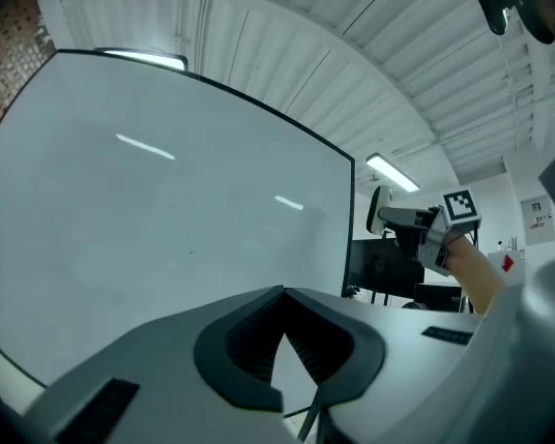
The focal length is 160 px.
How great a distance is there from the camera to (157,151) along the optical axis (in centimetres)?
26.0

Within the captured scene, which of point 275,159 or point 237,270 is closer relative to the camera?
point 237,270

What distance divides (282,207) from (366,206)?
4347mm

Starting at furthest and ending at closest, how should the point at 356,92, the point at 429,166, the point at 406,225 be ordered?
the point at 429,166 > the point at 356,92 > the point at 406,225

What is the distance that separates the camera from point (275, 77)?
1.202 m

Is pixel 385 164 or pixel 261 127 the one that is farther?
pixel 385 164

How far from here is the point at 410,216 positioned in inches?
9.58

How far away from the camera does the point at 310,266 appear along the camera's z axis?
39.6 cm

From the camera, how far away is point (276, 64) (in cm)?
106.1

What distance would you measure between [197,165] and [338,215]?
0.402 meters

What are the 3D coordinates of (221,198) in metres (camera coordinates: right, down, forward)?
(-0.118, -0.048, 0.314)

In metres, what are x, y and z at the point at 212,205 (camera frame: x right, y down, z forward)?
(-0.132, -0.032, 0.306)

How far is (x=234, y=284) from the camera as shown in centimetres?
31.1

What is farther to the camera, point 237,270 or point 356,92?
point 356,92

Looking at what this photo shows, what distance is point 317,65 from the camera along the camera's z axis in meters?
0.996

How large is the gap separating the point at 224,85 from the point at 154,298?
52.9cm

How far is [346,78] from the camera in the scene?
3.432ft

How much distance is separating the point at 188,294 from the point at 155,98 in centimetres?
44.4

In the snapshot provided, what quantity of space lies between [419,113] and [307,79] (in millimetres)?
1242

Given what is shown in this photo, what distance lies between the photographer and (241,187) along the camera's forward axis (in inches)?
13.21

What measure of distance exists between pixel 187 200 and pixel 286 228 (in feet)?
0.735

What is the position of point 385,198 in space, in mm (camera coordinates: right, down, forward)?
(240, -49, 301)

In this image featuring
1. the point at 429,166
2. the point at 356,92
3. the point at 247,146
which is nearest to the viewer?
the point at 247,146
